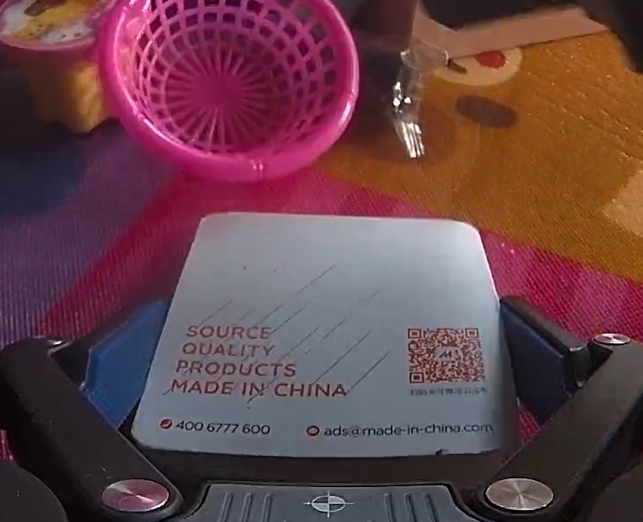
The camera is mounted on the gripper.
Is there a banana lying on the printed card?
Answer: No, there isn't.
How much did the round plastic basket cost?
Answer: Can't tell from the photo.
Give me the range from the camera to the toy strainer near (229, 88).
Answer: 0.213 m.
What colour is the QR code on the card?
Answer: The QR code is reddish-orange.
